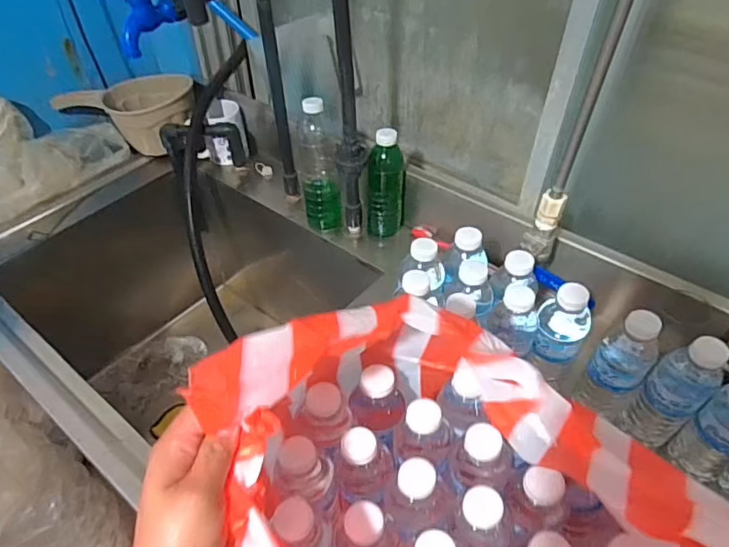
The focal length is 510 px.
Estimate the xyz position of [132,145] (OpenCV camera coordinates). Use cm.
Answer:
(-47.9, -25.8, 107.3)

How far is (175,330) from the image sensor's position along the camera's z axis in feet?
3.964

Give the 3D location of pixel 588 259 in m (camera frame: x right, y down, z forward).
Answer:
(0.304, -0.015, 0.703)

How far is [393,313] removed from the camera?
1.172ft

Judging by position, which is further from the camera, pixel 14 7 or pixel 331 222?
pixel 14 7

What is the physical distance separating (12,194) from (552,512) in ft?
3.406

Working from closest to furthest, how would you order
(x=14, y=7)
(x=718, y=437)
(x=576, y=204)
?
(x=718, y=437), (x=576, y=204), (x=14, y=7)

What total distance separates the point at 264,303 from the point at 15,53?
0.700 metres

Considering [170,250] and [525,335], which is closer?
[525,335]

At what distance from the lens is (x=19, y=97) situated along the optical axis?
3.426 ft

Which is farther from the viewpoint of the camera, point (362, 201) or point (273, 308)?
point (273, 308)

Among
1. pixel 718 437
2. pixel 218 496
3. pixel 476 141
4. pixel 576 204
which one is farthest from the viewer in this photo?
pixel 476 141

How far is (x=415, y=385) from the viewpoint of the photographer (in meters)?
0.515

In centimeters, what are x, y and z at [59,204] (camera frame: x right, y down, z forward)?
(-58.0, -12.5, 96.9)

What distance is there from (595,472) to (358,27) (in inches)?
33.32

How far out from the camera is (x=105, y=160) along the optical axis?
1084 millimetres

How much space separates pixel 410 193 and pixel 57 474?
3.042ft

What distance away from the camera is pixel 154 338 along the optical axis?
117.6cm

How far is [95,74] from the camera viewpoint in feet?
3.600

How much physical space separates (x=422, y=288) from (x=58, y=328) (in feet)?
2.657

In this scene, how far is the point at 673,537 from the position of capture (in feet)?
0.875

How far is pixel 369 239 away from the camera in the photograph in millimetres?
903

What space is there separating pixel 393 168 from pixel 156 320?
2.324ft
